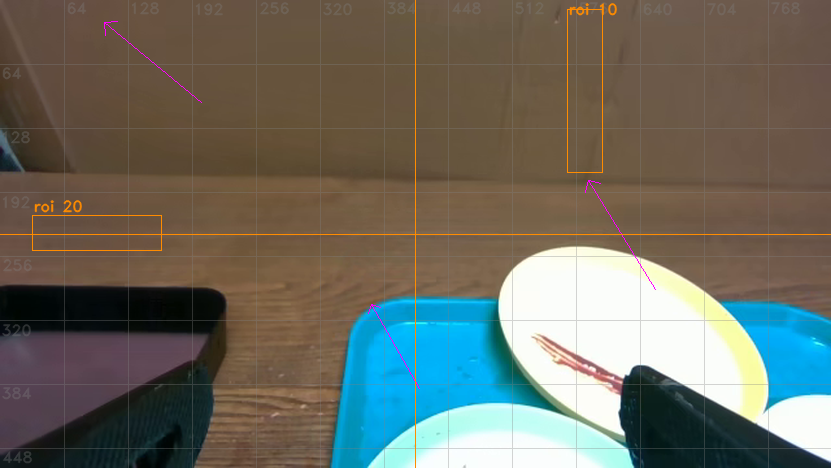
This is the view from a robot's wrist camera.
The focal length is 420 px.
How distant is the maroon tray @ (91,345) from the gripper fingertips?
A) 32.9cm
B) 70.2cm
A
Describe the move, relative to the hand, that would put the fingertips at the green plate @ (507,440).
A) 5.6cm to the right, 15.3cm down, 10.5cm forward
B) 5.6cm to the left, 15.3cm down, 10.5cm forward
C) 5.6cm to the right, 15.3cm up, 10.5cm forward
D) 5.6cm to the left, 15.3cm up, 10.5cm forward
A
